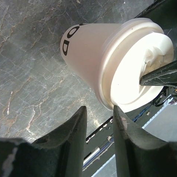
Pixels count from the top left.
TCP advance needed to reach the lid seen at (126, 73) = 0.5 in.
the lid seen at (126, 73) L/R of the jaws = Right.
